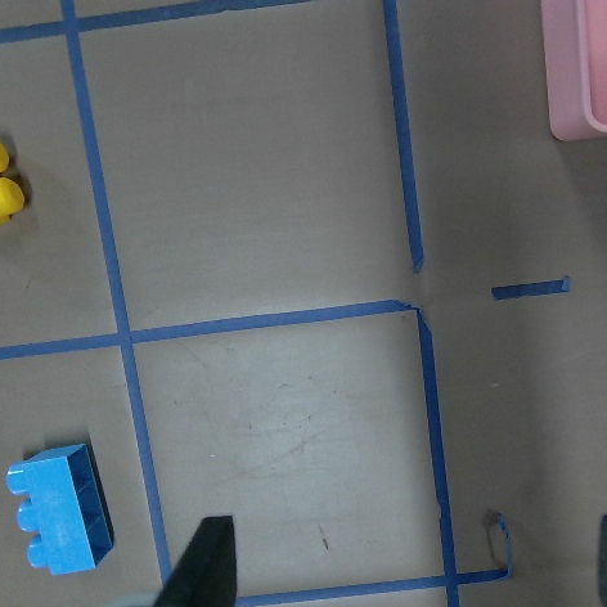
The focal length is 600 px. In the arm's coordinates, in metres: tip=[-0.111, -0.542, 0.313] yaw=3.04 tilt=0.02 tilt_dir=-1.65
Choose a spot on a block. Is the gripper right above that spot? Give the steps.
Block: at (64, 511)
Where the gripper would land: (394, 346)
Gap right in the image ≈ -0.260 m
Gap up in the image ≈ -0.122 m
Image right, in the arm's axes = (cos(yaw), sin(yaw)) = (cos(3.04), sin(3.04)) = (-0.995, 0.101)
Image up, in the arm's axes = (-sin(yaw), cos(yaw)) = (-0.101, -0.995)
Move = gap right × image right + gap up × image up = -0.260 × (-0.995, 0.101) + (-0.122) × (-0.101, -0.995) = (0.271, 0.095) m
New position = tip + move = (-0.111, -0.542) + (0.271, 0.095) = (0.160, -0.447) m
Length of the move = √(0.271² + 0.095²) = 0.287 m
Lined up (within 0.02 m)? 0.287 ≥ 0.02, so no
